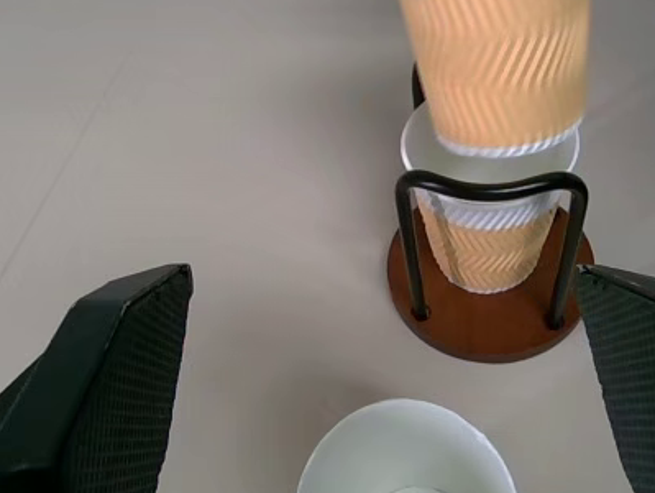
the spot at (122, 406) vs the spot at (498, 112) nearer camera:
the spot at (122, 406)
the spot at (335, 378) distance from lens:
330 mm
camera depth of the spot at (125, 479):
73 mm
viewer distance to the spot at (521, 132):
235 mm
